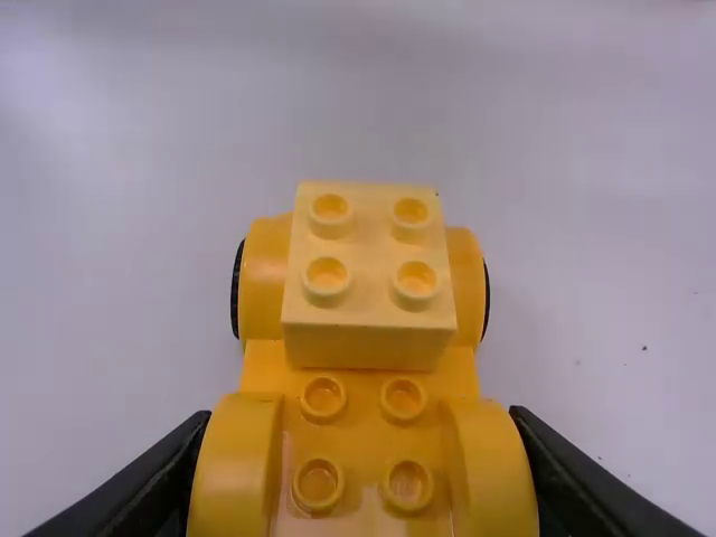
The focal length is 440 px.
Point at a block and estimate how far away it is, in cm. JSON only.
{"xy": [369, 304], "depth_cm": 8.2}
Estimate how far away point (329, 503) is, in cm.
7.5
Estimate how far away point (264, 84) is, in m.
0.20
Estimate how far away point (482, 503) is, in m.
0.07
